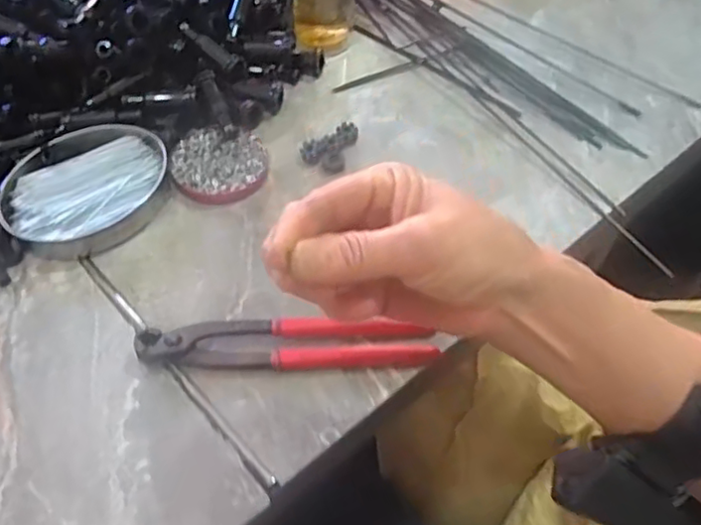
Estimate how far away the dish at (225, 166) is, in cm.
53.1
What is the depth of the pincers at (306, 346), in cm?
42.7
